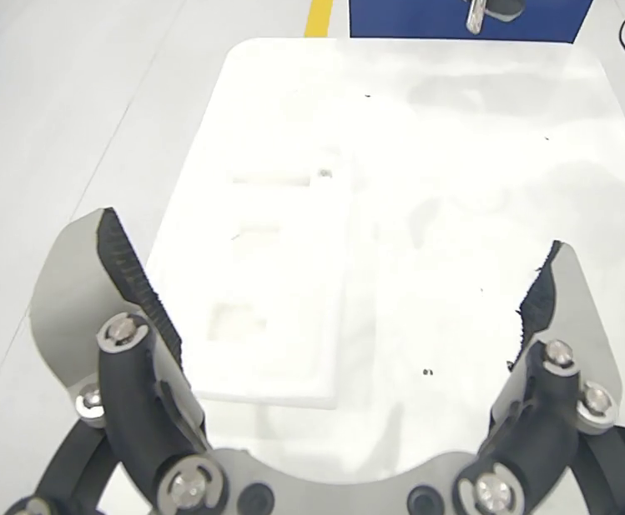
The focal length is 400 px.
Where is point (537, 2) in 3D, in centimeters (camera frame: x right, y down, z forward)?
(36.8, -41.8, 58.3)

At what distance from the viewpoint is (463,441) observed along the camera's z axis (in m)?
0.346

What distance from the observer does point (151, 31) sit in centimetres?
172.8

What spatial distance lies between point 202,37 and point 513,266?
172.7 centimetres

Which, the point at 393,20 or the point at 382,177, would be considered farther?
the point at 393,20

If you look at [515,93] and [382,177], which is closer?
[382,177]

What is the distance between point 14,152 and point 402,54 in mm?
1482

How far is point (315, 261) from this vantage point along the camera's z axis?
1.347 ft

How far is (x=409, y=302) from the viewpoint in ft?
1.350

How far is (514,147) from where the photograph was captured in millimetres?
494

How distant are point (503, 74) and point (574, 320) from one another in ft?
1.954

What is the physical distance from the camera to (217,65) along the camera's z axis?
5.171 feet

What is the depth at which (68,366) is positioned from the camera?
3.46 inches

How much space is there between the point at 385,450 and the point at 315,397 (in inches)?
3.15

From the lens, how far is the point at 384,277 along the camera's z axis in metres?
0.428

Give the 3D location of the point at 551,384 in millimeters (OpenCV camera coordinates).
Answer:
(49, 26, 79)

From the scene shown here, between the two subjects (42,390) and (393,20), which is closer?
(393,20)
